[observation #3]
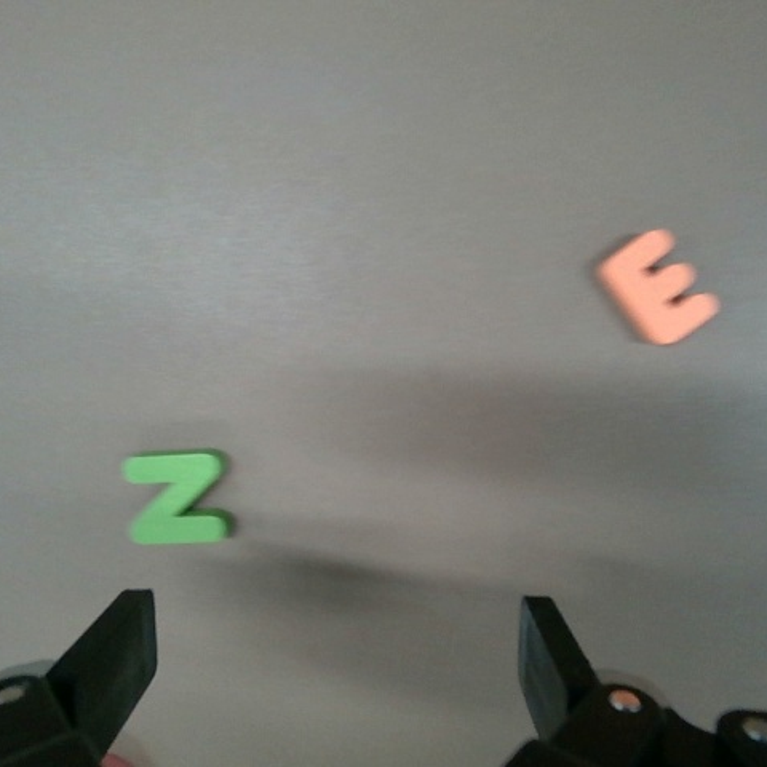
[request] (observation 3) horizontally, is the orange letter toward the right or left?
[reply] right
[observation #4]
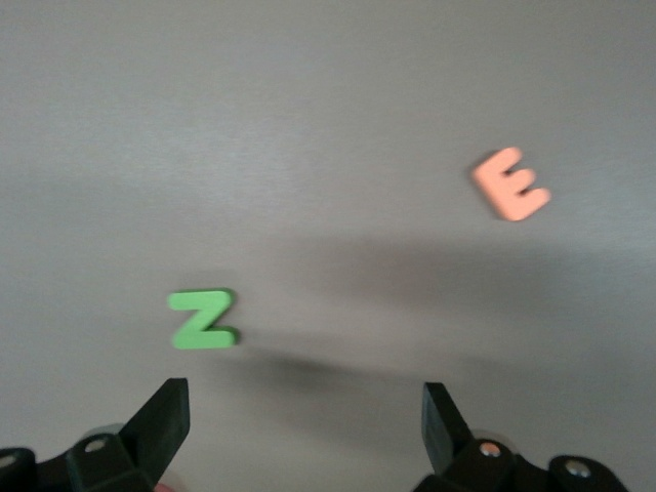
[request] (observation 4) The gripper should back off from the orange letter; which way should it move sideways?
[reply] left
